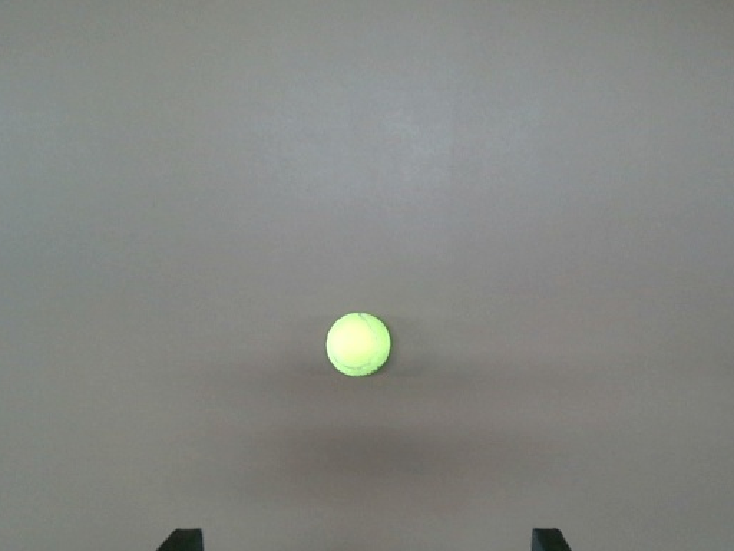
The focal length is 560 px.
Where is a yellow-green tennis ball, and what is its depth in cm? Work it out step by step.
Location: (357, 339)
Endpoints: (327, 344), (390, 344)
Size in pixels = 390 - 327 = 63 px
Physical size: about 6.5 cm
Distance from the camera = focal length * physical size / size in pixels = 560 * 6.5 / 63 = 57.8 cm
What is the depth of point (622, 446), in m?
0.63
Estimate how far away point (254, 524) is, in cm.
64.9
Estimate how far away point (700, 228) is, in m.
0.59
